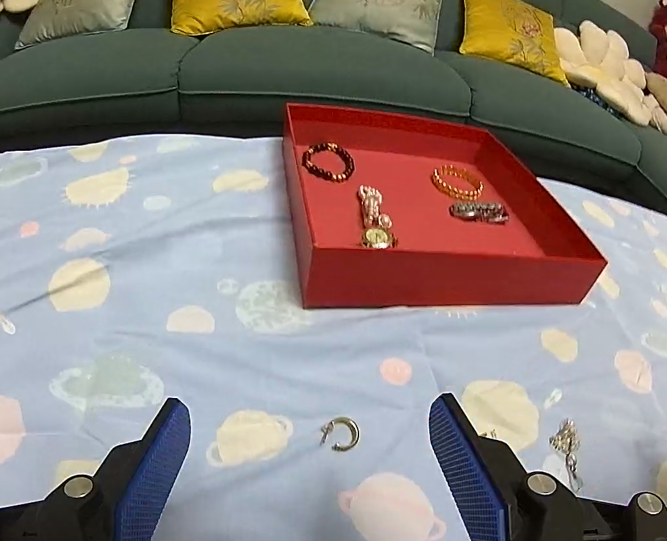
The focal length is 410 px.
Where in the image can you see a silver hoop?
(339,433)

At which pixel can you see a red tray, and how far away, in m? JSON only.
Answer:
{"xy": [440, 275], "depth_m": 0.249}

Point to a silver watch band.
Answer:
[478,210]

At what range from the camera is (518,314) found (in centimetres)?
27.9

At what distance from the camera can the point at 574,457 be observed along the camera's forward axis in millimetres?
195

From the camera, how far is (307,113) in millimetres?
399

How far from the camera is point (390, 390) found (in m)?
0.217

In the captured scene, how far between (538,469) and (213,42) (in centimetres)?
104.6

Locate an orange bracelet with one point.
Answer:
[456,180]

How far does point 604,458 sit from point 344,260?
20.9cm

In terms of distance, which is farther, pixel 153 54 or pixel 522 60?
pixel 522 60

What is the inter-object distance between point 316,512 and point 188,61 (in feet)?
3.050

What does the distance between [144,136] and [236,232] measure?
7.93 inches

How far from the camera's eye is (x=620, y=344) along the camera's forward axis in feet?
0.903

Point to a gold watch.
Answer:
(379, 239)

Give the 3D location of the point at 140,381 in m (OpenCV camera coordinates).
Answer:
(-0.102, 0.058, 0.192)

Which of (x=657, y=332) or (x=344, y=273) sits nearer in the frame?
(x=344, y=273)

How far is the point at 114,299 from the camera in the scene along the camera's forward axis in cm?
23.3

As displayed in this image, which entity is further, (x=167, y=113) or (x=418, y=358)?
(x=167, y=113)

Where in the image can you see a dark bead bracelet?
(328,163)

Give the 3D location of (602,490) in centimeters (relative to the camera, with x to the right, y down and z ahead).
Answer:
(16.5, 12.7, 17.8)

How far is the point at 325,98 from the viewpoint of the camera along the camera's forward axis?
855 millimetres

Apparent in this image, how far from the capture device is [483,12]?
1.138 meters
